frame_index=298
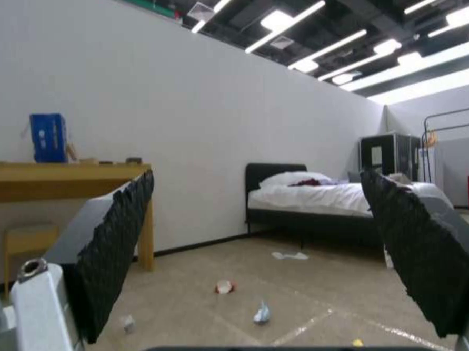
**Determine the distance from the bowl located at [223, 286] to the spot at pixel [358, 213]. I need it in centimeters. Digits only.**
139

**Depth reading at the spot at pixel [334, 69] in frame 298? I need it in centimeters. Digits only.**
778

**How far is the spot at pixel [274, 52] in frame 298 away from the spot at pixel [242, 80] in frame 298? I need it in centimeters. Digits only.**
383

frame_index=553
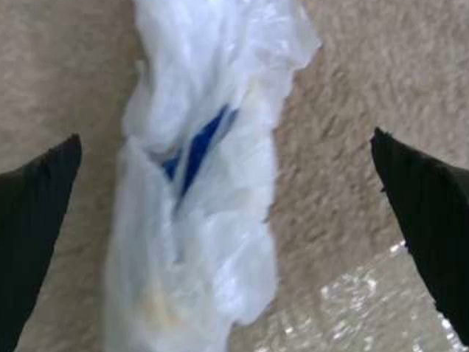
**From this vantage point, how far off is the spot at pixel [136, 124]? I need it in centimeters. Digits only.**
12

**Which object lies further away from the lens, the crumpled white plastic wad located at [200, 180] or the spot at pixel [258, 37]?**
spot at pixel [258, 37]

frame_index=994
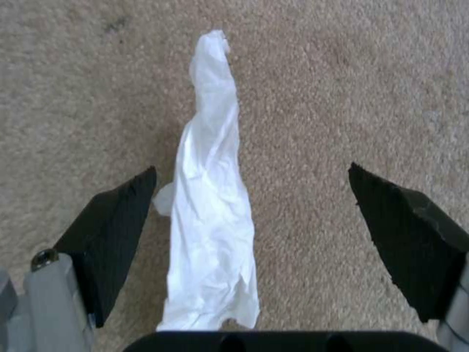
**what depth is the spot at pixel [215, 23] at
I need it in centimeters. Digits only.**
18

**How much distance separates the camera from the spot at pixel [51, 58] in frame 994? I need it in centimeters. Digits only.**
16

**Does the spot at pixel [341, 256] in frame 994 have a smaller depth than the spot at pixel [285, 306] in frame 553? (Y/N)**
N

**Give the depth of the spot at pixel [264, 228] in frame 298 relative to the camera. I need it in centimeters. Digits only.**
387

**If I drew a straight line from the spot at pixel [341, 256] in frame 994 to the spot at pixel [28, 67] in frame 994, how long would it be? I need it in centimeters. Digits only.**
24

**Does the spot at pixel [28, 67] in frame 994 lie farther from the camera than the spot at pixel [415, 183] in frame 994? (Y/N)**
N

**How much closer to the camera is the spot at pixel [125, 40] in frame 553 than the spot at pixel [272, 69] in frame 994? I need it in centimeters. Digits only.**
3

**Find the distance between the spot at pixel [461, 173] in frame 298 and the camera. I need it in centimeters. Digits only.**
504

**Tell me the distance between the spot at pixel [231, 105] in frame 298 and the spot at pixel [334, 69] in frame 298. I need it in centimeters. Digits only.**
551

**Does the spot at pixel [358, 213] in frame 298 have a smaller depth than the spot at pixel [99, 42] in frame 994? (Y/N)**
N

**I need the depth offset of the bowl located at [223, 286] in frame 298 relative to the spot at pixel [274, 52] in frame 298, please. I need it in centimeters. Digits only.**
-523

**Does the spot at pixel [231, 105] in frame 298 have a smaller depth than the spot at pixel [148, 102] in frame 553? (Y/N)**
N

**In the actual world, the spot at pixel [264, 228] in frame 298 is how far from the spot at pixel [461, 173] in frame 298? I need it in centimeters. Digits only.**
433

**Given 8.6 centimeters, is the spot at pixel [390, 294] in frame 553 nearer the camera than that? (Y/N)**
N

